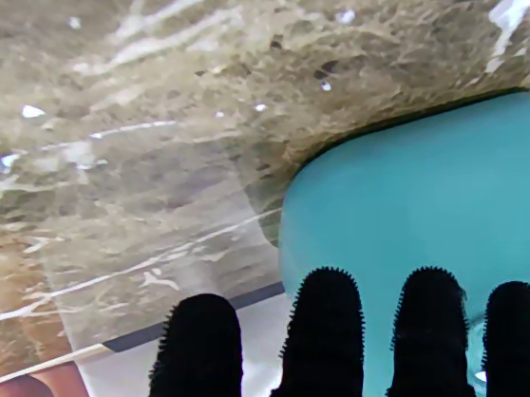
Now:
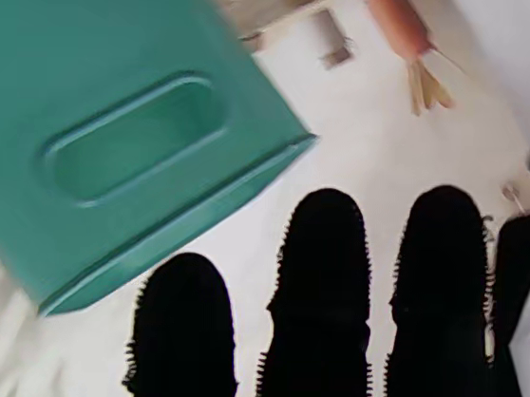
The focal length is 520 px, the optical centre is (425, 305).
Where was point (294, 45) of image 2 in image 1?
out of view
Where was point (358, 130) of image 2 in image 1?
out of view
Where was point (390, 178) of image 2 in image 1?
out of view
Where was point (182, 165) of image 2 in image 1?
out of view
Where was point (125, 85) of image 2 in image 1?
out of view
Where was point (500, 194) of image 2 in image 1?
out of view
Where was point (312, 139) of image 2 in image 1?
out of view
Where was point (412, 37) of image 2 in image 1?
out of view
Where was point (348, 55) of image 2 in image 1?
out of view
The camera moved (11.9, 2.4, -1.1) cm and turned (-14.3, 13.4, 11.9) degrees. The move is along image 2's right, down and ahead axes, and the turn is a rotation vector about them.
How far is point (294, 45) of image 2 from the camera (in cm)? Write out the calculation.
In image 1: out of view, so can't triangulate
Depth ~ 66.1 cm
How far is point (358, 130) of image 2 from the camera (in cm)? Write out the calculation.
In image 1: out of view, so can't triangulate
Depth ~ 69.6 cm
